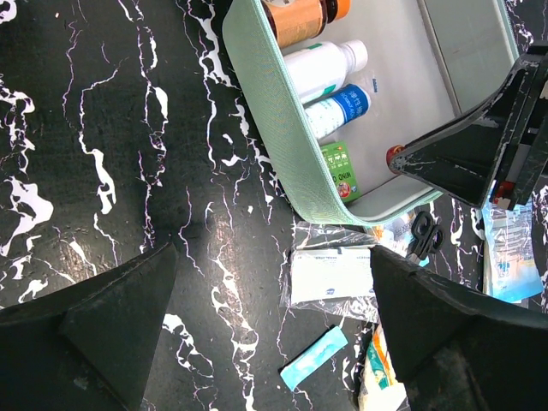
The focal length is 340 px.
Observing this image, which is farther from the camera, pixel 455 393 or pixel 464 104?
pixel 464 104

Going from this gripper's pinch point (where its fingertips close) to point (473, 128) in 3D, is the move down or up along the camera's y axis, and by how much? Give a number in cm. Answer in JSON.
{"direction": "up", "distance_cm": 7.4}

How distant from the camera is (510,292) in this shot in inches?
16.61

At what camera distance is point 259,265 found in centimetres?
31.6

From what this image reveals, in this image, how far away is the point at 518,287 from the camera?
0.427m

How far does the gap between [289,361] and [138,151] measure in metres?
0.242

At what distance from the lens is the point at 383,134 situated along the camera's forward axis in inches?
14.09

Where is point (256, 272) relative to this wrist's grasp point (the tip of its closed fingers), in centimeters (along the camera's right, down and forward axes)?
(-1.6, 4.1, 16.6)

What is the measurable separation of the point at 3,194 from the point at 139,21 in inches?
6.84

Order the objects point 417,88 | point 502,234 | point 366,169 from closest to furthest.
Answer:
point 366,169 < point 417,88 < point 502,234

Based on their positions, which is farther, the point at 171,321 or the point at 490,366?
the point at 171,321

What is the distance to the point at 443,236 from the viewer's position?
1.305 ft

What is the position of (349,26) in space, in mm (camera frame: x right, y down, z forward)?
(77, -189, 342)

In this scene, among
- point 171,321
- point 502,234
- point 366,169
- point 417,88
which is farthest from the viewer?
point 502,234

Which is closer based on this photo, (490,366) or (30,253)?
(490,366)

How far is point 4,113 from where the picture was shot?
0.802 feet

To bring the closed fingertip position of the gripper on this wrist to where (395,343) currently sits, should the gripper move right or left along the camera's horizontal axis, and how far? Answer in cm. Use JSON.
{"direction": "right", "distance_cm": 4.4}

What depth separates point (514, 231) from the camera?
1.375ft

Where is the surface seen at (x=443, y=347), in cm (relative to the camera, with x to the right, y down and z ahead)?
(4.3, 3.5, 8.4)

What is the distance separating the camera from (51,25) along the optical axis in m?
0.255

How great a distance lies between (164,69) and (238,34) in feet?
0.233

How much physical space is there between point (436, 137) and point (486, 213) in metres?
0.233

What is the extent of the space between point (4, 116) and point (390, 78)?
35.4 cm

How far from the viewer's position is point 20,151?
0.813 ft

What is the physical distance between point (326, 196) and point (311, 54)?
12.5 centimetres

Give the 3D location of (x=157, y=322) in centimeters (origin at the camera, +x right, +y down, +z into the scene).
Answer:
(-4.5, 4.3, 12.7)

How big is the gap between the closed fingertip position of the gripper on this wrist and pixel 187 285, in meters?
0.169
